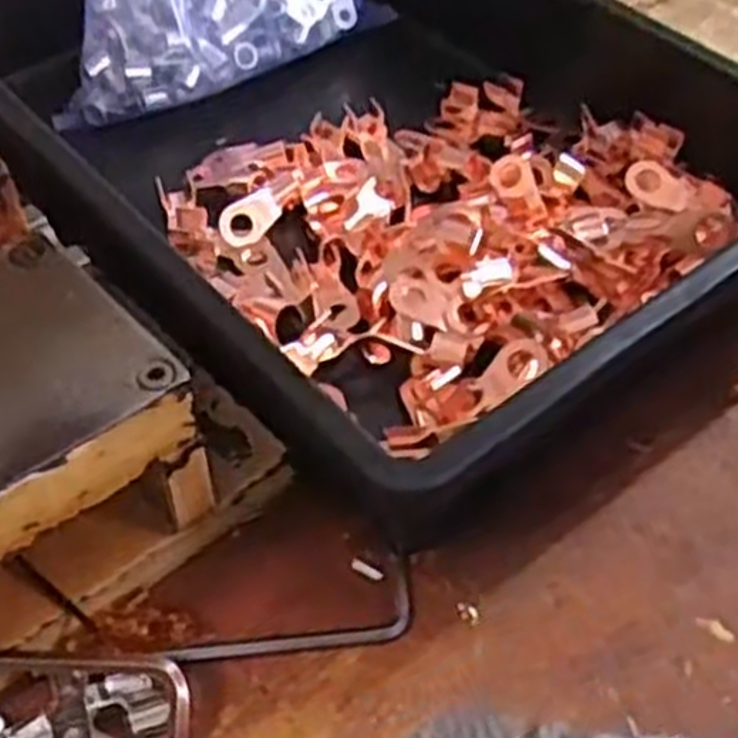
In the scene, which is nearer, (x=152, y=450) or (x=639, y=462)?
(x=152, y=450)

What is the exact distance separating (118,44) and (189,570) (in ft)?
0.880

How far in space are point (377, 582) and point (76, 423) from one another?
0.386 feet

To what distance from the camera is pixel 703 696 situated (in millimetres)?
320

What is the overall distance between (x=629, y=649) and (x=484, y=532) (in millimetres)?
62

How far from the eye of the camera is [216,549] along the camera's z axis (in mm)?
358

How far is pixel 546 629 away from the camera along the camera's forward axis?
33.5cm

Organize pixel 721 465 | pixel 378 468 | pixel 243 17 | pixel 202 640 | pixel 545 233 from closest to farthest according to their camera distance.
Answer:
pixel 378 468, pixel 202 640, pixel 721 465, pixel 545 233, pixel 243 17

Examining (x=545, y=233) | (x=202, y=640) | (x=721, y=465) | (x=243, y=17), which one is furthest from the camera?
(x=243, y=17)

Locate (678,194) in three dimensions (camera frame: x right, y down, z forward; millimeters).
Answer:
(130, -73, 446)

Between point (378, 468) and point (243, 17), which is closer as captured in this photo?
point (378, 468)

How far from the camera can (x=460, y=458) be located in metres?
0.307

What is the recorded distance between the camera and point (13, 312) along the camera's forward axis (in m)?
0.313

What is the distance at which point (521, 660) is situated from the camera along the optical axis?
328 mm

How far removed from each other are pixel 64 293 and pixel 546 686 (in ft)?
0.624

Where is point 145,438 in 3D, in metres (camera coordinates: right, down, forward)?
(-0.064, 0.020, 0.300)

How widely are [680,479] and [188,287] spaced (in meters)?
0.186

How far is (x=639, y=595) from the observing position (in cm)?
34.3

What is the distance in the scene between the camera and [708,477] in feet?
1.236

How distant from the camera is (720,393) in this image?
401mm

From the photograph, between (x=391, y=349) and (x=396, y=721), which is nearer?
(x=396, y=721)

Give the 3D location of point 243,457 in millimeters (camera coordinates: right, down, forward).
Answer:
(-44, 31, 364)

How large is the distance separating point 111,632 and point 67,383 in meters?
0.086
